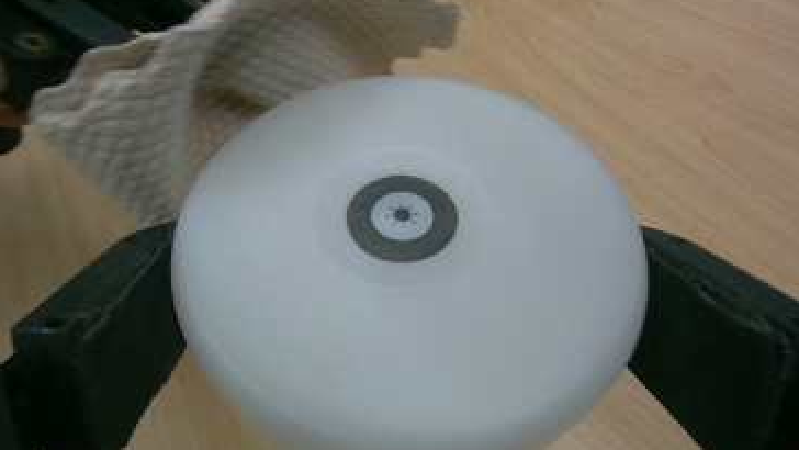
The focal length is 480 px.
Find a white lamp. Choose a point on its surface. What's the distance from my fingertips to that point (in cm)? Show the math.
Where the fingertips would meet: pixel (392, 240), depth ≈ 11.2 cm
White lamp: pixel (409, 264), depth ≈ 6.9 cm
Forward = object depth - fingertip depth = 6.9 - 11.2 = -4.3 cm
Right of the fingertips ≈ -0.1 cm
Down from the fingertips ≈ 0.1 cm
Straight-line distance = sqrt(forward^2 + right^2 + down^2) = sqrt((-4.3)^2 + (-0.1)^2 + 0.1^2) = 4.3 cm
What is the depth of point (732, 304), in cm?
6.4
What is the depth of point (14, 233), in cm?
24.4
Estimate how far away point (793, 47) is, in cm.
30.2
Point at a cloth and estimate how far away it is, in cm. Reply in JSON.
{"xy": [170, 108], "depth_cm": 10.2}
